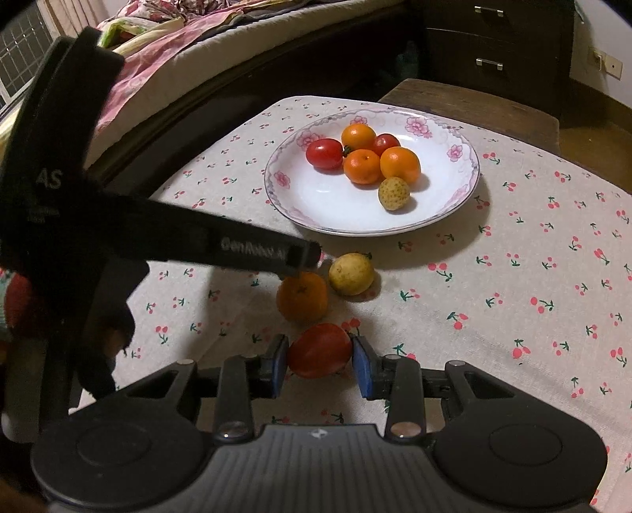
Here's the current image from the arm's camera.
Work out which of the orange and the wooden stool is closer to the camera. the orange
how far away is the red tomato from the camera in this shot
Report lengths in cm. 13.5 centimeters
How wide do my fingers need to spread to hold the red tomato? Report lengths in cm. 3.3 centimeters
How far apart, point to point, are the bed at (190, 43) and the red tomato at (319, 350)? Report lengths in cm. 46.0 centimeters
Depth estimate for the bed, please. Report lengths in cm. 30.7 centimeters
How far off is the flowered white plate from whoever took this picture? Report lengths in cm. 20.0 centimeters
